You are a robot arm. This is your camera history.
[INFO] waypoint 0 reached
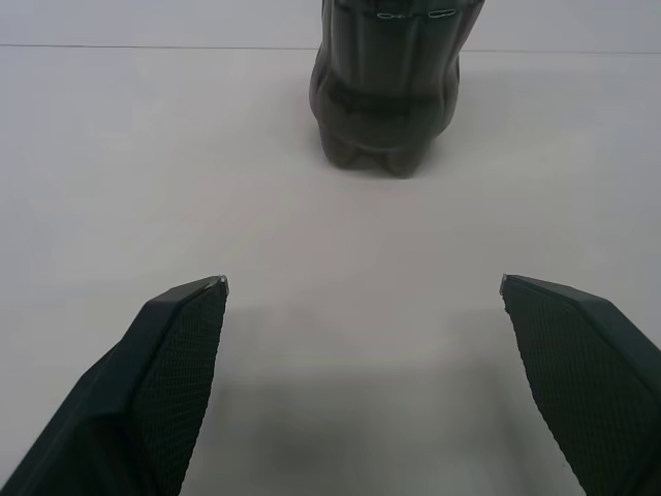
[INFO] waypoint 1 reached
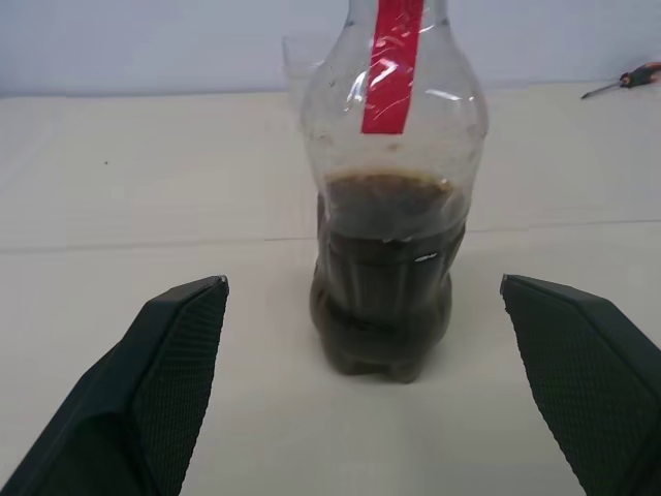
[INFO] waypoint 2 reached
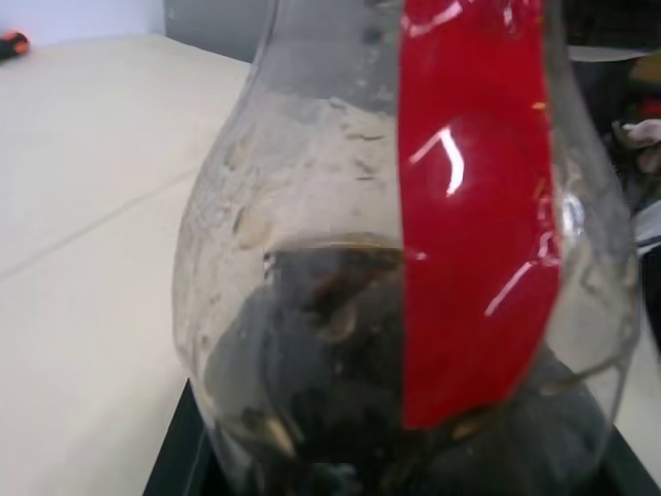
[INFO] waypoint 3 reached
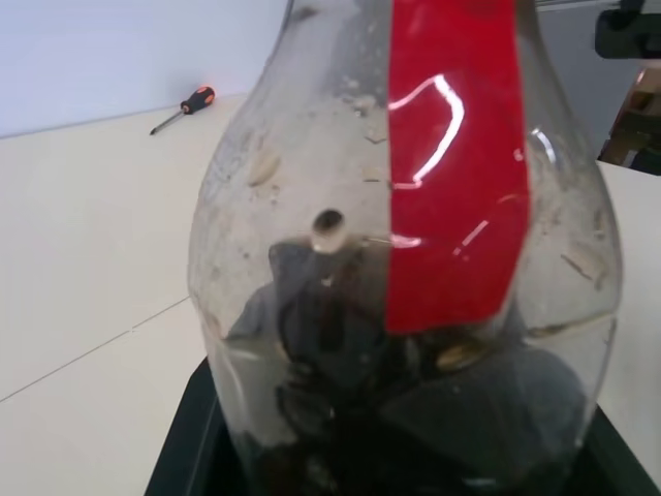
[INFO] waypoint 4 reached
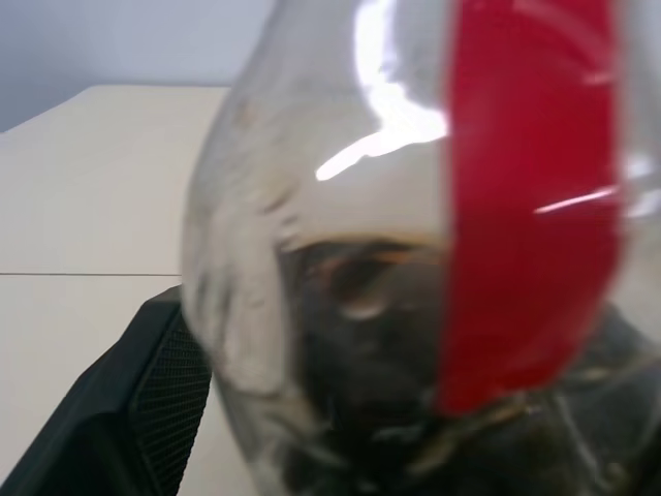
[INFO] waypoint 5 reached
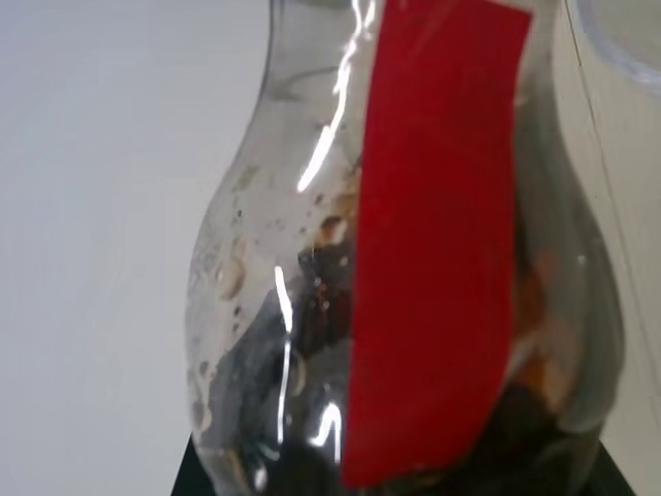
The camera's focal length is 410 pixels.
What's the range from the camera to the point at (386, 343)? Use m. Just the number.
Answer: 0.097
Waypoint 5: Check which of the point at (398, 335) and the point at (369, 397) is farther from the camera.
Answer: point at (398, 335)
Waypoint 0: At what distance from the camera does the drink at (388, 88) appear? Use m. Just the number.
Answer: 0.121
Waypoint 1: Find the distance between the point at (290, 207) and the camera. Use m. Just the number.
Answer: 0.299
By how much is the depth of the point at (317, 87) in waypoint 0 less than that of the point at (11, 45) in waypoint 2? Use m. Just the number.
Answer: 0.368
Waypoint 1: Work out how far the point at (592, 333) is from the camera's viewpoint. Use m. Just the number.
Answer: 0.070
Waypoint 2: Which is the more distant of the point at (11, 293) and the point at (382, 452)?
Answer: point at (11, 293)
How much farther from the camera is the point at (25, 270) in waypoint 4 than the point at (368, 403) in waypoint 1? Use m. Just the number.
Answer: 0.026
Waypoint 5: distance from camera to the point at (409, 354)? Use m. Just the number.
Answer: 0.092
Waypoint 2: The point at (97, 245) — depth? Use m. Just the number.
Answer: 0.275
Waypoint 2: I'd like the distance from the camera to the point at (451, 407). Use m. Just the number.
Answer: 0.076
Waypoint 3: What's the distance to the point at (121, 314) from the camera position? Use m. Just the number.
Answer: 0.255
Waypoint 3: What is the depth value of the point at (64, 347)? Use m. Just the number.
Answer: 0.229
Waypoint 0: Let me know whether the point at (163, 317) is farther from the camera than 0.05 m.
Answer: Yes
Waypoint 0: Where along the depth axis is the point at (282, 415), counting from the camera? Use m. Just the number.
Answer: 0.100
